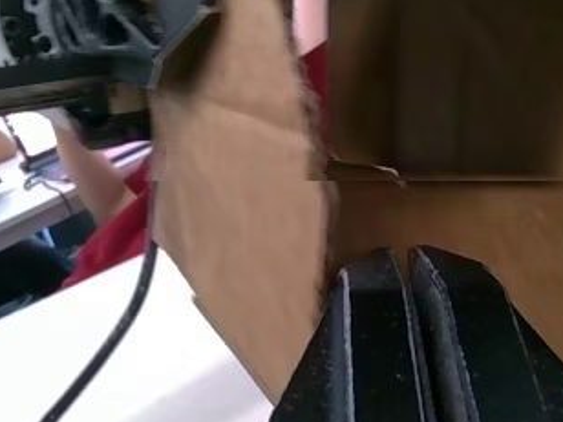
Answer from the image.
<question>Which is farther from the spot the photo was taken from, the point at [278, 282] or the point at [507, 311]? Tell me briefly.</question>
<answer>the point at [278, 282]</answer>
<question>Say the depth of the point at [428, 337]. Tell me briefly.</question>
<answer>It's roughly 73 millimetres from the lens.</answer>
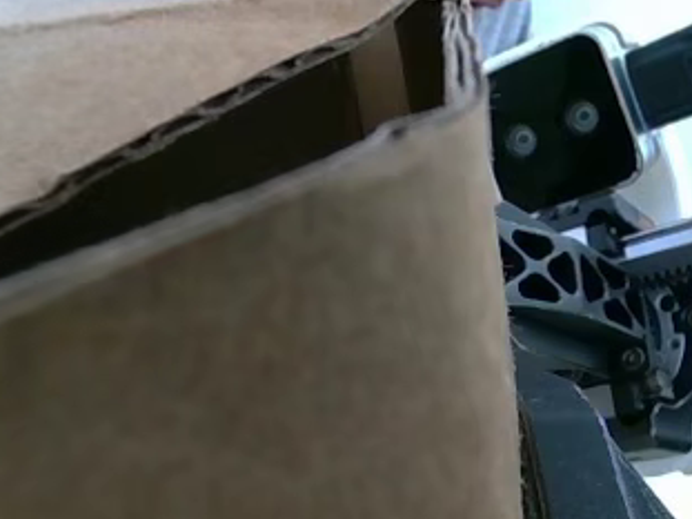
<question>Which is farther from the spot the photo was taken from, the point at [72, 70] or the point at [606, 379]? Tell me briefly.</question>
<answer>the point at [606, 379]</answer>
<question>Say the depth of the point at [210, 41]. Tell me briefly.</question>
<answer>It's roughly 63 millimetres from the lens.</answer>
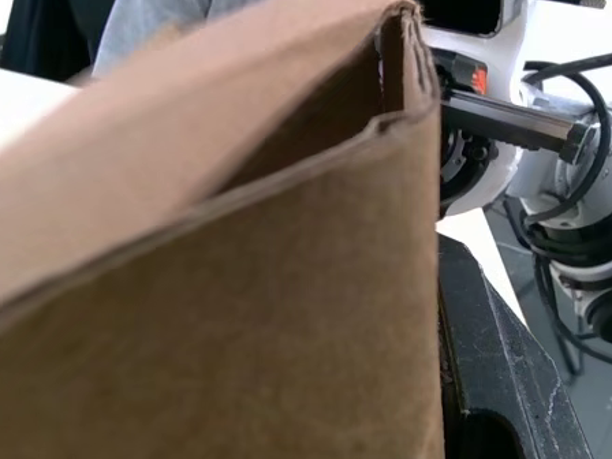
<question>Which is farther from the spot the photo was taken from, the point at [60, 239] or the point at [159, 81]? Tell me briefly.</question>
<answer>the point at [159, 81]</answer>
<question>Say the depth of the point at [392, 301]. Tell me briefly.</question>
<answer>It's roughly 55 millimetres from the lens.</answer>
